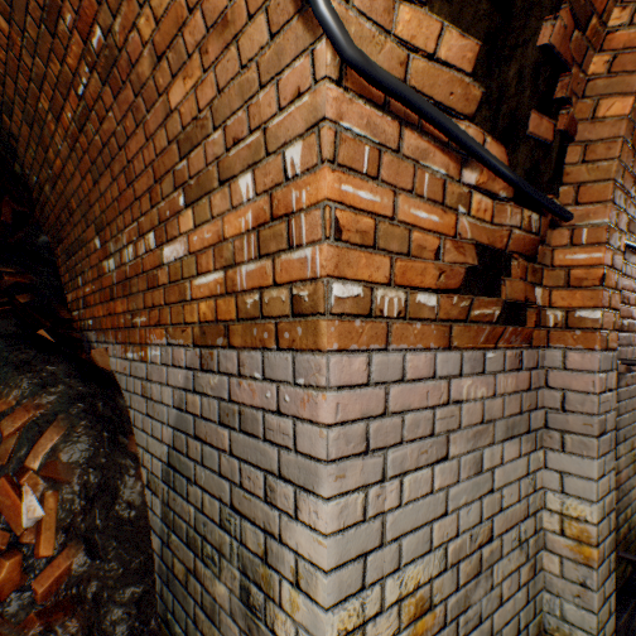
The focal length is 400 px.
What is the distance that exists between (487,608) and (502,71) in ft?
6.41

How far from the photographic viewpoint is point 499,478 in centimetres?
155

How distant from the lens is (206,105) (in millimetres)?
1434

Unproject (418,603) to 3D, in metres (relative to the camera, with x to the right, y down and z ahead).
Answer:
(0.31, 0.89, 1.22)

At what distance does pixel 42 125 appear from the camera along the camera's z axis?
3.00m

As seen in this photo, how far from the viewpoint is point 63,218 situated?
3.62m

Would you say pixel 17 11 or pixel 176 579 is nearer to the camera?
pixel 176 579

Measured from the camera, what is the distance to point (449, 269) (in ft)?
4.13

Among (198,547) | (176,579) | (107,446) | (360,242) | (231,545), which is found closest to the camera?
(360,242)

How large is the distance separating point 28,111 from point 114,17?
1788 mm

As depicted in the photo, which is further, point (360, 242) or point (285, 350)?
point (285, 350)

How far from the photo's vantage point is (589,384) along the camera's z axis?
1.67 m

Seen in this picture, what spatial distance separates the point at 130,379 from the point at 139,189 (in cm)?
106

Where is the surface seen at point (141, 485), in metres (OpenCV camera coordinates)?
(-0.92, 0.88, 2.15)

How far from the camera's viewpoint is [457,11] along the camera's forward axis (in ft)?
3.92

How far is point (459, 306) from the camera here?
1.34 metres

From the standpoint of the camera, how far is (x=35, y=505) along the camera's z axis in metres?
2.05

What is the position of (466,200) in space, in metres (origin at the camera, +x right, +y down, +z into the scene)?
(0.51, -0.40, 1.37)

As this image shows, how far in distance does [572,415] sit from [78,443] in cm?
243

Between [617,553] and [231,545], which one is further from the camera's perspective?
[617,553]

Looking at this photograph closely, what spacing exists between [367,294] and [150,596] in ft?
6.22

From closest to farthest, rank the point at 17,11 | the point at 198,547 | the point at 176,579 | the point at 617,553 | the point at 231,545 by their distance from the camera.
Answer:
the point at 231,545
the point at 198,547
the point at 176,579
the point at 17,11
the point at 617,553

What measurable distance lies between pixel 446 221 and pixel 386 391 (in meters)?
0.59
